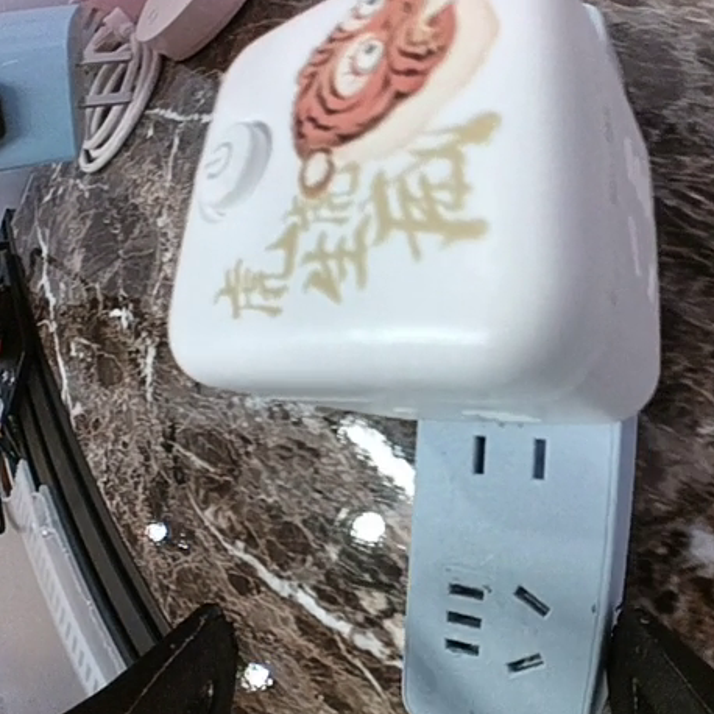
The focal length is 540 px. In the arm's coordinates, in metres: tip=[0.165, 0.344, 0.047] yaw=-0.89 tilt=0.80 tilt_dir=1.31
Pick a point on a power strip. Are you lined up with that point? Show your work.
Power strip: pixel (521, 518)
Going straight down, the gripper lands at: (446, 626)
Error right in the picture ≈ 0.017 m
Error up in the picture ≈ 0.024 m
Picture right, in the arm's axes = (cos(yaw), sin(yaw)) = (cos(-0.89), sin(-0.89)) = (0.629, -0.777)
Picture up, in the arm's axes = (-sin(yaw), cos(yaw)) = (0.777, 0.629)
Move = error right × picture right + error up × picture up = 0.017 × (0.629, -0.777) + 0.024 × (0.777, 0.629) = (0.029, 0.002) m
Goal = tip + move = (0.165, 0.344) + (0.029, 0.002) = (0.194, 0.346) m
Length of the move = √(0.029² + 0.002²) = 0.029 m
Lined up (within 0.02 m)? 0.029 ≥ 0.02, so no
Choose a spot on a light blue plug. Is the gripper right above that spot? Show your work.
Light blue plug: pixel (19, 53)
Going straight down, the gripper lands at: (446, 626)
Error right in the picture ≈ -0.065 m
Error up in the picture ≈ 0.123 m
Picture right, in the arm's axes = (cos(yaw), sin(yaw)) = (cos(-0.89), sin(-0.89)) = (0.629, -0.777)
Picture up, in the arm's axes = (-sin(yaw), cos(yaw)) = (0.777, 0.629)
Move = error right × picture right + error up × picture up = -0.065 × (0.629, -0.777) + 0.123 × (0.777, 0.629) = (0.055, 0.128) m
Goal = tip + move = (0.165, 0.344) + (0.055, 0.128) = (0.220, 0.472) m
Length of the move = √(0.055² + 0.128²) = 0.139 m
Lined up (within 0.02 m)? 0.139 ≥ 0.02, so no
